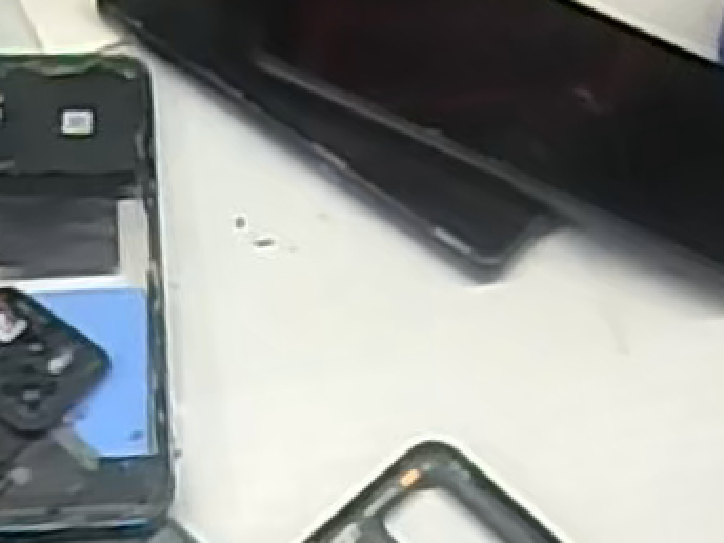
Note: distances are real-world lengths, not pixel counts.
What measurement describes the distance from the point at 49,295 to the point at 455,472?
123 millimetres

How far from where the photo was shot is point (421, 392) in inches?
16.16

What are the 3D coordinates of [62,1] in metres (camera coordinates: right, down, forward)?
(-0.096, -0.086, 0.478)

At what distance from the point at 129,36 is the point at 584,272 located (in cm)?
16.2

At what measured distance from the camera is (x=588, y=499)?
1.305ft

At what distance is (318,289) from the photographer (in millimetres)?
425

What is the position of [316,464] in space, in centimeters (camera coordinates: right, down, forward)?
(-1.2, 5.2, 39.8)

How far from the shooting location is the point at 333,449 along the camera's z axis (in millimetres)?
400

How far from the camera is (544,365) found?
0.418 meters

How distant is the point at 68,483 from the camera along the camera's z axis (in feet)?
1.219

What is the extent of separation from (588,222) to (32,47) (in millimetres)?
182

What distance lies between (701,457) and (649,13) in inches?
6.34

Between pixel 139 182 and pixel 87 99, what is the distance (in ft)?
0.119

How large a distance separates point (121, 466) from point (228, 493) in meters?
0.031

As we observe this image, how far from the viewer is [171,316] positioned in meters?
0.415

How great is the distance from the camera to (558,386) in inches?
16.33

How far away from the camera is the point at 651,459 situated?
40.5cm

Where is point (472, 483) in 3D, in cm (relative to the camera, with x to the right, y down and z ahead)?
(2.9, 5.6, 38.5)
